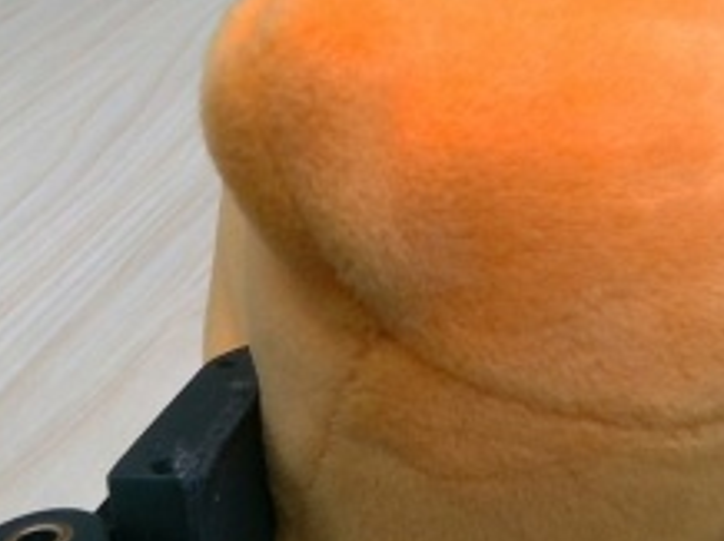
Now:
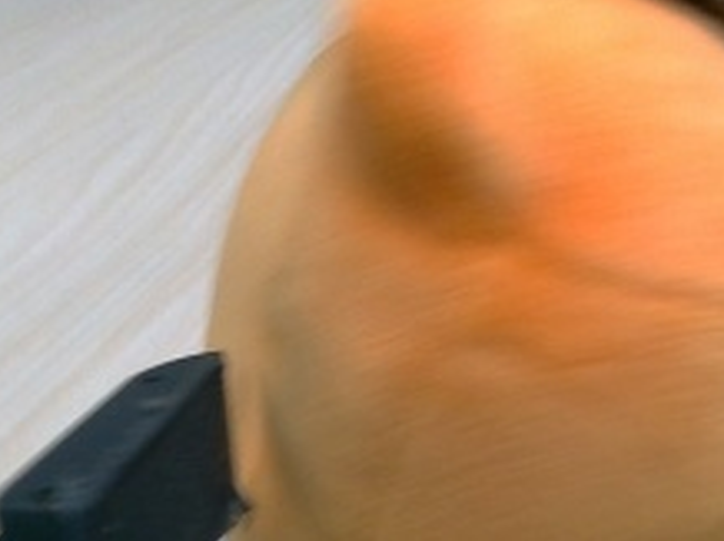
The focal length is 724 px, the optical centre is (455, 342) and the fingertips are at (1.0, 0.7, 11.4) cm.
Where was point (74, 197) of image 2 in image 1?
[69, 143]
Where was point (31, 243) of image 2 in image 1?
[30, 190]
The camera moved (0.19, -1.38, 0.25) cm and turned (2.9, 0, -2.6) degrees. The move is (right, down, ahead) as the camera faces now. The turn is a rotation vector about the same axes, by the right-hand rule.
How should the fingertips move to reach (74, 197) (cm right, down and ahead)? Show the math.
Same point in image 1: (69, 143)
Lens distortion: small
With the camera's turn undone = (69, 143) rotated by (-2.9, 0, 2.6) degrees = (83, 165)
Disparity in y = 165 − 197 = -32 px
Pixels from centre = 165 − 342 = -177 px
Depth = (focal length × move down − pixels from centre × move ahead) ÷ disparity = (724 × (-1.38) − (-177) × 0.25) ÷ (-32) = (-999.12 − (-44.25)) ÷ (-32) = -954.87 ÷ (-32) = 29.8 cm
Right of the camera = (x − centre x) × depth ÷ focal length = (74 − 455) × 29.8 ÷ 724 = -15.7 cm
Down from the camera = (y − centre y) × depth ÷ focal length = (197 − 342) × 29.8 ÷ 724 = -6.0 cm
From the fingertips = (right, down, depth) − fingertips = (-15.7, -6.0, 29.8) − (1.0, 0.7, 11.4) = (-16.7, -6.7, 18.4) cm
Between the fingers? no
